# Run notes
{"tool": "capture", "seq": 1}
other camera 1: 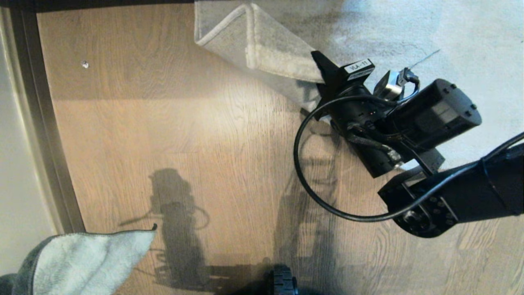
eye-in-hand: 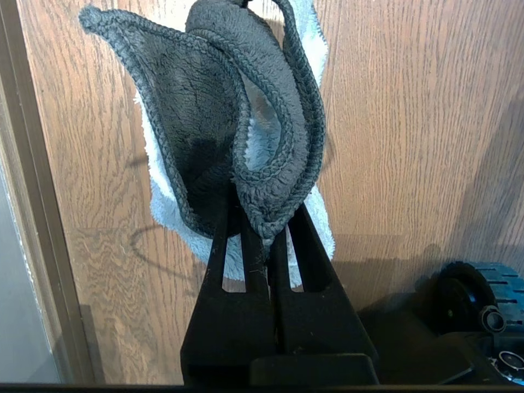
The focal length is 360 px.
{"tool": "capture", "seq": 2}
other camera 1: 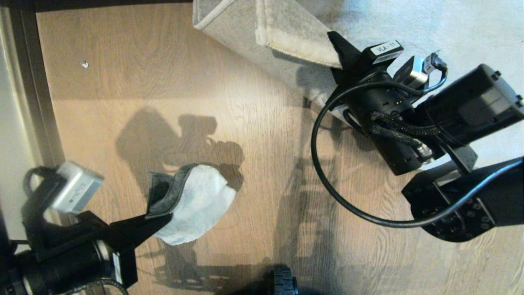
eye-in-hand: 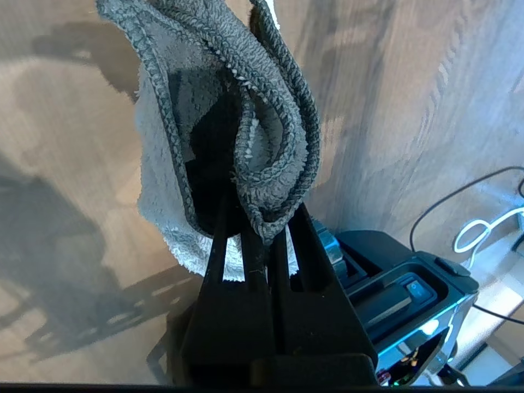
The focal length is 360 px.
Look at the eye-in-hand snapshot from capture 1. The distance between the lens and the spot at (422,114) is 47.4 cm.
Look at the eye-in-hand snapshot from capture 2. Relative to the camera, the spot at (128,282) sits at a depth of 47.9 cm.
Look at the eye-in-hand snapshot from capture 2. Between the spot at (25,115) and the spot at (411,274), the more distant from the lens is the spot at (411,274).
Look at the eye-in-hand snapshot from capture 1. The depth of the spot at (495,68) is 45.5 cm.
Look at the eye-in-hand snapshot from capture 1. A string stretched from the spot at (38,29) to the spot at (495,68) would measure 55.0 cm.
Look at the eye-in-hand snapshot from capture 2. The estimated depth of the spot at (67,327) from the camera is 46.5 cm.
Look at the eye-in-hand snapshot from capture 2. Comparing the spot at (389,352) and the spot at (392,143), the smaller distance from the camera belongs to the spot at (389,352).
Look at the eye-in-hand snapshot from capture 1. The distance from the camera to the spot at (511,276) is 48.1 cm.
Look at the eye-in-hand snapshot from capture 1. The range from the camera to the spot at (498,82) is 46.2 cm.
